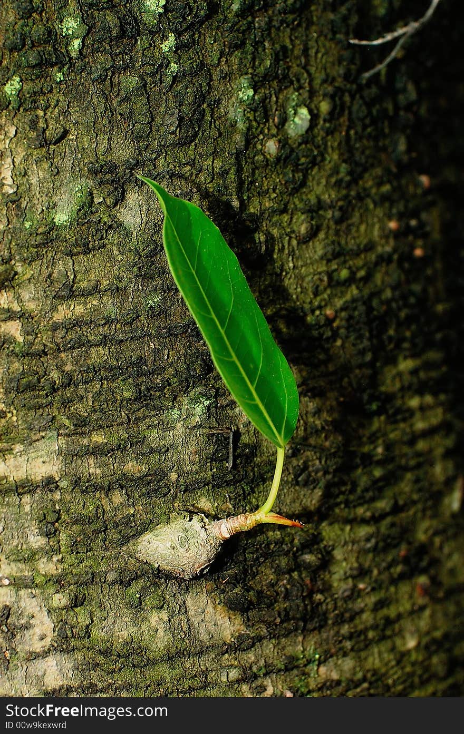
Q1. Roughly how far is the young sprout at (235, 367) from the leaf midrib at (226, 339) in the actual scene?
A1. 1.0 centimeters

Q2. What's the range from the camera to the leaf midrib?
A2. 24.1 centimeters

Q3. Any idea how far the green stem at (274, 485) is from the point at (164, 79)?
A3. 14.6 centimeters

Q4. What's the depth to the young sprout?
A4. 24.4 centimeters

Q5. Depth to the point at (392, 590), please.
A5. 26.7 centimeters

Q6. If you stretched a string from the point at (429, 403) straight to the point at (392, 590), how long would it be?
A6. 7.1 centimeters

